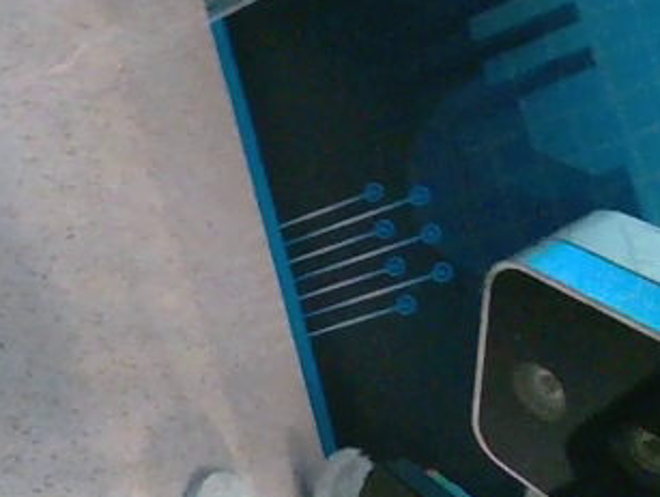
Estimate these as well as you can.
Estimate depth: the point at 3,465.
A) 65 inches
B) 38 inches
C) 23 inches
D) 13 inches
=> D) 13 inches
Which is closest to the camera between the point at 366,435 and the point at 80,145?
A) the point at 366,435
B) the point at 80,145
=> B) the point at 80,145
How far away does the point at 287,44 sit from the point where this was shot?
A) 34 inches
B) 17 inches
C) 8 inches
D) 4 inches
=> A) 34 inches
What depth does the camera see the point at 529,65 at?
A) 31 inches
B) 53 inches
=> A) 31 inches
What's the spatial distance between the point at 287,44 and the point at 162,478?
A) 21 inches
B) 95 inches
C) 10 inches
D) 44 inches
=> A) 21 inches
